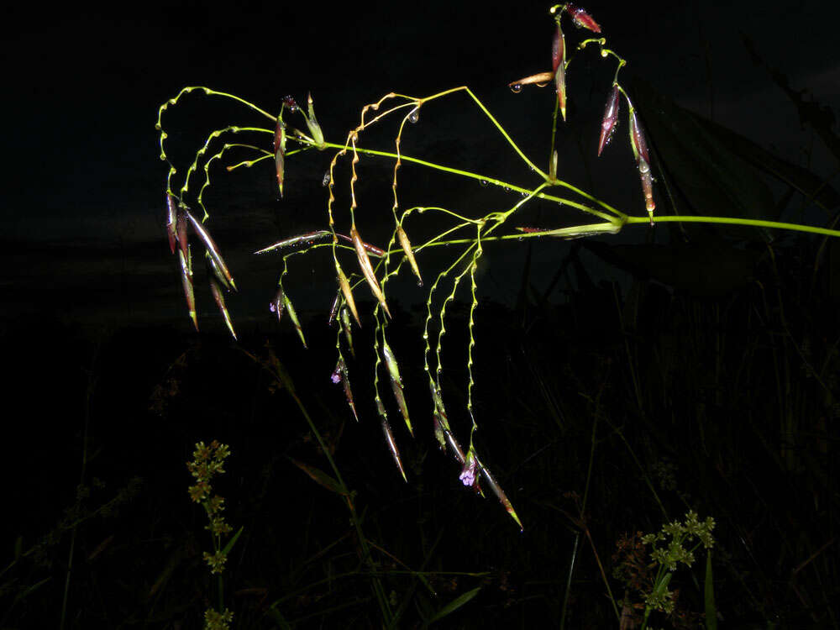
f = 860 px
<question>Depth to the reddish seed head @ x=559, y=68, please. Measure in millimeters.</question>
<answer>149</answer>
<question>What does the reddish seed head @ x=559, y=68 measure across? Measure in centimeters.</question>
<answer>0.2</answer>
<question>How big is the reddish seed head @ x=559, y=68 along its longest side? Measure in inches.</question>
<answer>0.7</answer>
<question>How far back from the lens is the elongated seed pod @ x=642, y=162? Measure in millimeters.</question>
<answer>156</answer>
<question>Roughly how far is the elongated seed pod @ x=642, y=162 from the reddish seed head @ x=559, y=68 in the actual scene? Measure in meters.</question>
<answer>0.023</answer>
